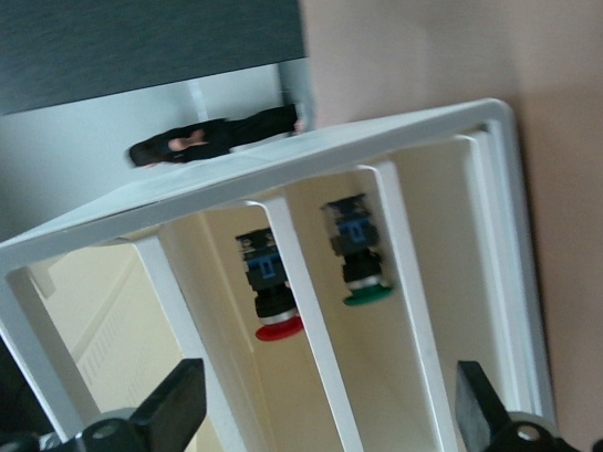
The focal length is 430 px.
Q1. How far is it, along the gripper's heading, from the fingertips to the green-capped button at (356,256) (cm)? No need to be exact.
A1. approximately 15 centimeters

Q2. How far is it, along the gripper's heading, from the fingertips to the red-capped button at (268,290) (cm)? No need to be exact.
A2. approximately 13 centimeters

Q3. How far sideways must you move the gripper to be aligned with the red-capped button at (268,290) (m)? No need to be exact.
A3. left: 0.05 meters

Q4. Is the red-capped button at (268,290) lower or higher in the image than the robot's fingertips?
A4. higher

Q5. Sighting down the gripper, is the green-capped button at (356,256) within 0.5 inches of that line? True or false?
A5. false

